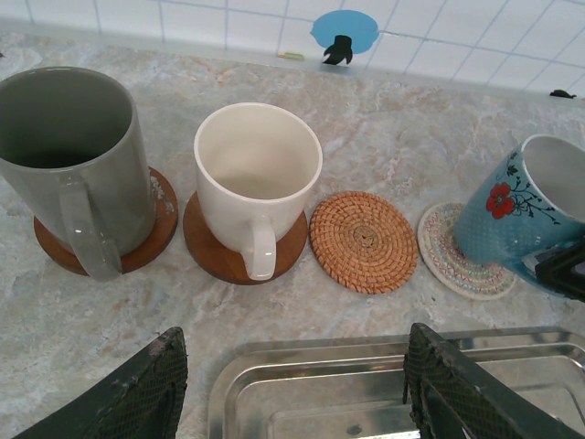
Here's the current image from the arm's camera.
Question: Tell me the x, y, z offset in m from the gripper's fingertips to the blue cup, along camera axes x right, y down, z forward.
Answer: (0.169, -0.038, 0.164)

